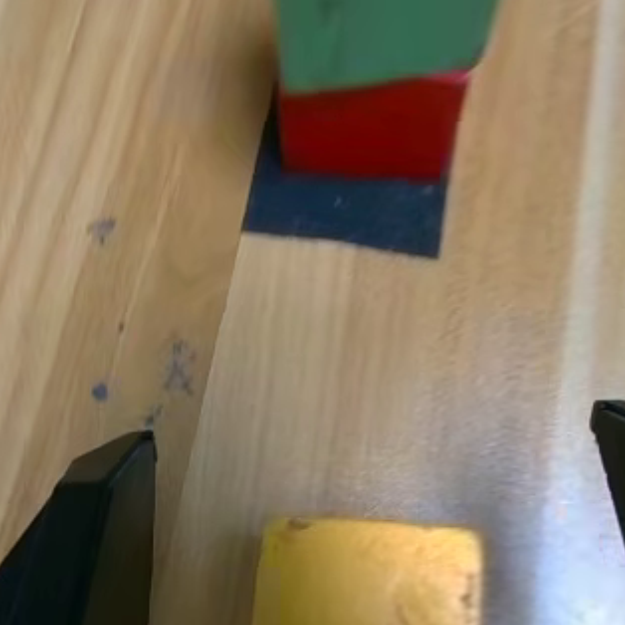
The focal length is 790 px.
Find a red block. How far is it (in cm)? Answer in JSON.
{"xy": [393, 130], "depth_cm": 17.7}
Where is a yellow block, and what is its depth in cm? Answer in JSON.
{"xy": [367, 606], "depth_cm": 13.6}
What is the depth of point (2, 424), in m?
0.183
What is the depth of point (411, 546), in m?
0.139
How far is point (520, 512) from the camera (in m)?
0.178
